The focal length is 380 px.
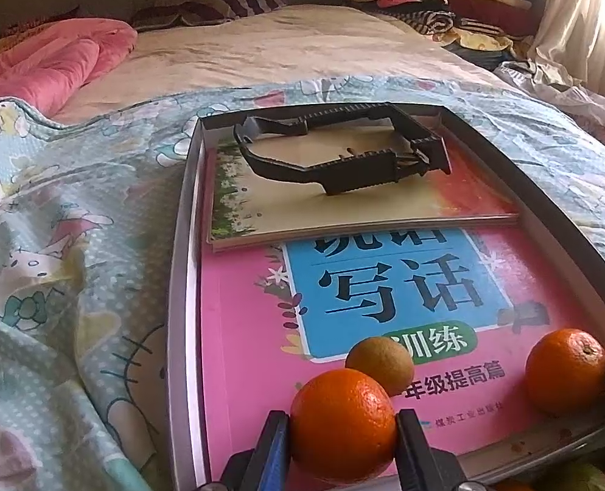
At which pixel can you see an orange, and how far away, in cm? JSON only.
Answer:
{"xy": [343, 423], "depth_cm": 9.7}

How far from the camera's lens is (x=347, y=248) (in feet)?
0.698

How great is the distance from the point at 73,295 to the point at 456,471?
7.74 inches

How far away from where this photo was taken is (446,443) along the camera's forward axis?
0.125 m

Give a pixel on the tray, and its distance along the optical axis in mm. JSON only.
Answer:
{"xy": [183, 324], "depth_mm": 158}

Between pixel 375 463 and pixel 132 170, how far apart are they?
0.956 ft

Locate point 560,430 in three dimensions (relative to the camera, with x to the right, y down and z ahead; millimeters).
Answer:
(115, 77, 121)

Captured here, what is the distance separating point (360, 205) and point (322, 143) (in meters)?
0.089

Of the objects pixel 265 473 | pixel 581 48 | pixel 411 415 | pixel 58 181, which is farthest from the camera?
pixel 581 48

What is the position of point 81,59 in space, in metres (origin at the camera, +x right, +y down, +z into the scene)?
(-0.470, -0.418, 0.623)

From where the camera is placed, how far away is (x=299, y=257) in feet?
0.686

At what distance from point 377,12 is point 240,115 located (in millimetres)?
1469

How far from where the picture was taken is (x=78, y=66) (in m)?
0.600

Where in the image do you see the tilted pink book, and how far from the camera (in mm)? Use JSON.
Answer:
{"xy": [251, 361], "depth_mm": 160}

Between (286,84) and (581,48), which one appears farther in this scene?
(581,48)

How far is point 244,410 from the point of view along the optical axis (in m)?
0.141

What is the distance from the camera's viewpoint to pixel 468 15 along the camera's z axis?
4.454 ft

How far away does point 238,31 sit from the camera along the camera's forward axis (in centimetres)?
95.3

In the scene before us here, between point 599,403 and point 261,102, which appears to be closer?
point 599,403

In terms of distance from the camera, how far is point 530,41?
1352 millimetres
